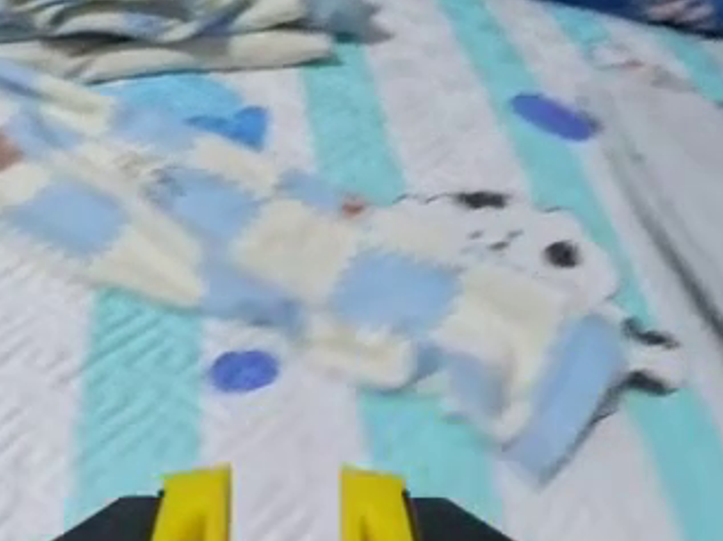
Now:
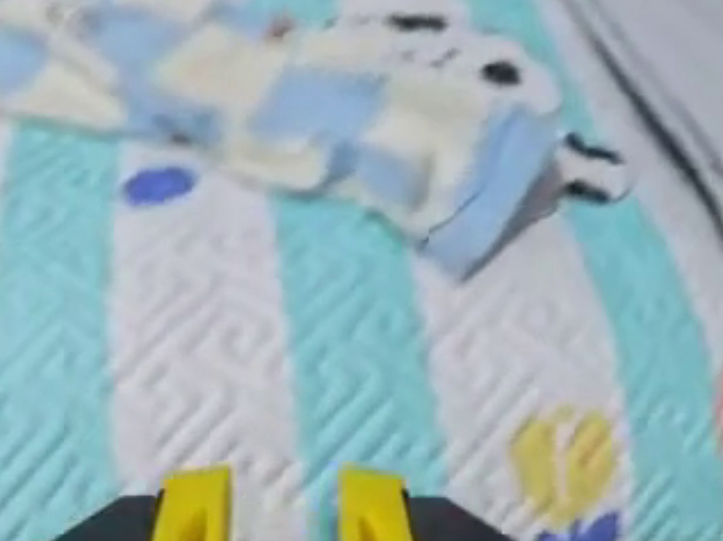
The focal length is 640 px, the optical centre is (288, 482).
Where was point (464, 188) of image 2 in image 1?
[540, 389]
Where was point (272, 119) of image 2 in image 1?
[350, 303]
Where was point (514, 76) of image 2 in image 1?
[574, 257]
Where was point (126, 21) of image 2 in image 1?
[201, 187]
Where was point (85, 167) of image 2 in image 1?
[169, 345]
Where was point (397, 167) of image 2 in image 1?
[478, 368]
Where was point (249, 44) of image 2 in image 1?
[323, 219]
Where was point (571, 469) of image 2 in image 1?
out of view
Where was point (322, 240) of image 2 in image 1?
[408, 441]
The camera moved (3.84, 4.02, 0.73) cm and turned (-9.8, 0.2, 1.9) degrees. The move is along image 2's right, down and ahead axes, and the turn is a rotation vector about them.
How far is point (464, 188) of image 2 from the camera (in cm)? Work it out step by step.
Match in image 1: (540, 389)
Lens distortion: too large to triangulate
Depth by eye ≈ 28.4 cm
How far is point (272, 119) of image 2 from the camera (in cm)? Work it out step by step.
Match in image 1: (350, 303)
Lens distortion: too large to triangulate
Depth by eye ≈ 31.2 cm
